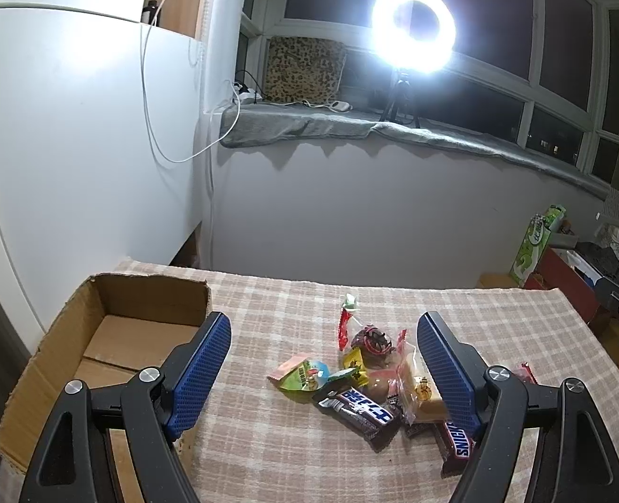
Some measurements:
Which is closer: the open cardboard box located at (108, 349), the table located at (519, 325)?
The nearer one is the open cardboard box.
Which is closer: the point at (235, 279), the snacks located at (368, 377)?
The nearer one is the snacks located at (368, 377).
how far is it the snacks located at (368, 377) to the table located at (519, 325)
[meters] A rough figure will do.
They're about 0.28 meters apart.
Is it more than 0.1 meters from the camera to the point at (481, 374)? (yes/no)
No
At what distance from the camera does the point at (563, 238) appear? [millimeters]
The camera is 732 millimeters from the point at (563, 238).
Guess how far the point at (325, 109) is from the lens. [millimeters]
Approximately 954 millimeters.
